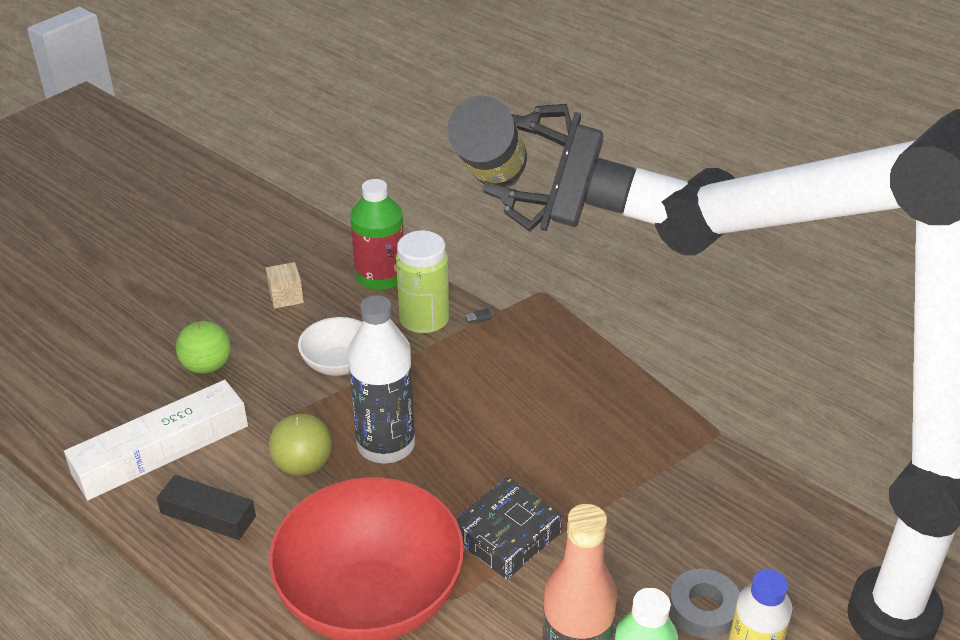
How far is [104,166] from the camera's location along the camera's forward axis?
1730 millimetres

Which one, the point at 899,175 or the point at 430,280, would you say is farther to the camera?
the point at 430,280

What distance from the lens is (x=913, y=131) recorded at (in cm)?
345.6

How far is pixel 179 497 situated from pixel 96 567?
3.860ft

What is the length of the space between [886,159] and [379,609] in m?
0.614

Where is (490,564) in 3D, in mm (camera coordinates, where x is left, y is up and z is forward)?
(-10, -240, 1183)

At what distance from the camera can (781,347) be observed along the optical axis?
2.754 meters

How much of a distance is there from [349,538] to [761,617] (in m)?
0.406

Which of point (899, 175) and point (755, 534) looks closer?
point (899, 175)

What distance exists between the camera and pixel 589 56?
3.795 metres

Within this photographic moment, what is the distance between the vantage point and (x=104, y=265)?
1.555 meters

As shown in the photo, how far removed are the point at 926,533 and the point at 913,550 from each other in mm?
40

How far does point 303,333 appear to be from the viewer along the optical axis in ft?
4.611

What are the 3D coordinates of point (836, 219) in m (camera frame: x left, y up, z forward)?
(-0.928, 0.262, 3.131)

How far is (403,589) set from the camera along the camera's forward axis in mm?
1163

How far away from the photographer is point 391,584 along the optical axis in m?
1.167

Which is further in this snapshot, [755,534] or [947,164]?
[755,534]
